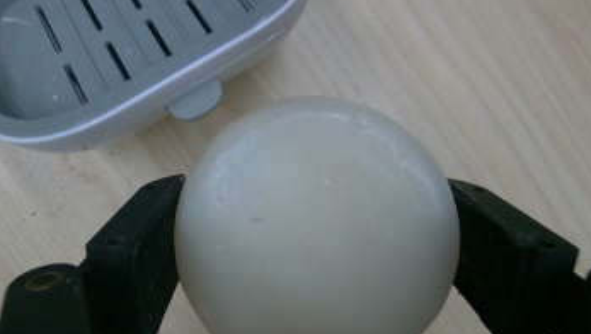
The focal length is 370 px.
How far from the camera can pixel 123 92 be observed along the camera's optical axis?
0.107 meters

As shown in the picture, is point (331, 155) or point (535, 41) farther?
point (535, 41)

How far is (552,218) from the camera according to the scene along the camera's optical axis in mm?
197

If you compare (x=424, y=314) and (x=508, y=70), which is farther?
(x=508, y=70)

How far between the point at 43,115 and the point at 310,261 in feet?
0.351

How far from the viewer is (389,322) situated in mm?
77

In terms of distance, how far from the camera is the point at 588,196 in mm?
201

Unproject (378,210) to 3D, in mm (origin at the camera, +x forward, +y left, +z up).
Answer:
(76, -17, -9)

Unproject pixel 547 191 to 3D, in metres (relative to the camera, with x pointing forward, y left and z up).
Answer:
(0.197, -0.130, -0.013)

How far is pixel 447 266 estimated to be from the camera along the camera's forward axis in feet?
0.266

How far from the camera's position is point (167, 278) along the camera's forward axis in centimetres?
7.8

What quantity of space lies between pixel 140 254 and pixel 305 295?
1.31 inches

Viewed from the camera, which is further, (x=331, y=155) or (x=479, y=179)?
(x=479, y=179)

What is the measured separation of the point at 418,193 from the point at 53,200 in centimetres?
15.6

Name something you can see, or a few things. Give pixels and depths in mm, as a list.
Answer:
- grey slotted soap dish (113, 48): 129 mm
- wooden worktop (530, 75): 197 mm

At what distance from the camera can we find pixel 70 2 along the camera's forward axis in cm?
13.1

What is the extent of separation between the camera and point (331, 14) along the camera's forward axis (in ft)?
0.592
